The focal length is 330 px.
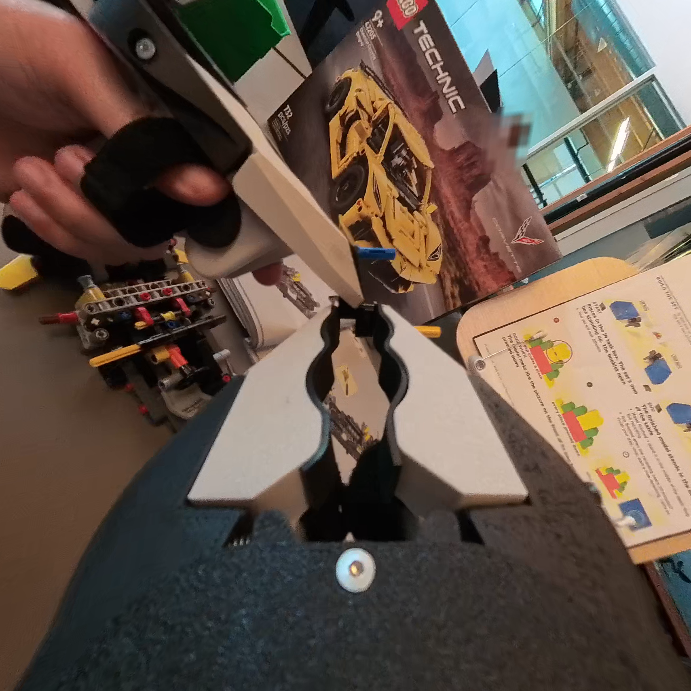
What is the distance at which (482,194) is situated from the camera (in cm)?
37.4

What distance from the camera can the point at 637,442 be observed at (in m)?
0.362

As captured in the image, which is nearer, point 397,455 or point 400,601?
point 400,601

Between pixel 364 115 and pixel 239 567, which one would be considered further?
pixel 364 115

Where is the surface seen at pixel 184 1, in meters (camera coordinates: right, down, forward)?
(-0.073, -0.158, 0.155)

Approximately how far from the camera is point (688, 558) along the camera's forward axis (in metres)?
2.748

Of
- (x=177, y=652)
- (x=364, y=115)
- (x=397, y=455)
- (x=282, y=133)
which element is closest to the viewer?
(x=177, y=652)

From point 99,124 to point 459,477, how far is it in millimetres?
159

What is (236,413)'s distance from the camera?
0.084 m

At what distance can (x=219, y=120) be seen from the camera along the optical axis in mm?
106

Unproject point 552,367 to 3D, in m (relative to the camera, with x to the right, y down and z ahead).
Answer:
(0.259, 0.028, 0.392)

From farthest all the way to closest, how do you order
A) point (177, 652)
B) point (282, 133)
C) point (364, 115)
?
point (282, 133) → point (364, 115) → point (177, 652)

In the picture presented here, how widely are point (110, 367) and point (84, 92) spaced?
145 mm

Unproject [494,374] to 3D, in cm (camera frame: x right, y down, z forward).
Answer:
(19.1, 3.7, 40.4)

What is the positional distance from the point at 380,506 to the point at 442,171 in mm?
376

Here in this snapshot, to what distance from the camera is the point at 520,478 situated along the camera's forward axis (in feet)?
0.213

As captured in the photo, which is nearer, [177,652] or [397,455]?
[177,652]

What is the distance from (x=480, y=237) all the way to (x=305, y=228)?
12.89 inches

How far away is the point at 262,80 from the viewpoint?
0.552m

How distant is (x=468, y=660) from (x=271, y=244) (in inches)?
4.94

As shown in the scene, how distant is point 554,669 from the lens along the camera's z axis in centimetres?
3.9

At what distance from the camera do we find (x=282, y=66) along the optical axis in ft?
2.101

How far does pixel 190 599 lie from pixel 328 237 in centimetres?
11.2
